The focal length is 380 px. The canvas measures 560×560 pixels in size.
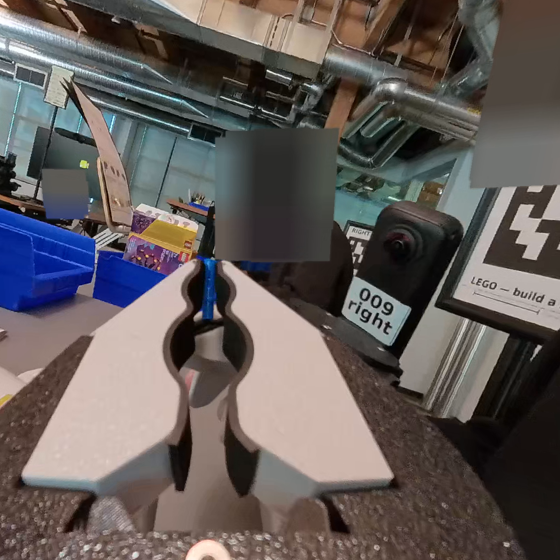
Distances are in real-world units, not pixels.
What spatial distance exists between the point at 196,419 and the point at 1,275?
0.311 metres

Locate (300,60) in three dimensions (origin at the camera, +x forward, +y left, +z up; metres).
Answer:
(3.595, -0.125, 1.914)

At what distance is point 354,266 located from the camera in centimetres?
195.8

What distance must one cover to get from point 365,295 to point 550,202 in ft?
1.590

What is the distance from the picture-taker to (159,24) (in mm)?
3554

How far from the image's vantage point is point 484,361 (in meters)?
3.679

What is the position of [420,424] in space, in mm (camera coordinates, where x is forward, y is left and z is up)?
(79, -26, -29)

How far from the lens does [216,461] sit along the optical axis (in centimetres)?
29.0

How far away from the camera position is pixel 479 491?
0.068m

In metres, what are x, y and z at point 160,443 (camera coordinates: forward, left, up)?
(0.065, 0.022, -0.030)

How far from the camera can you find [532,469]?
238mm

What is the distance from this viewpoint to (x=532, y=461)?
24.1 centimetres

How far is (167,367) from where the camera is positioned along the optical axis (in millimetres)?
82

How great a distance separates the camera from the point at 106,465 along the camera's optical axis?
0.059 meters
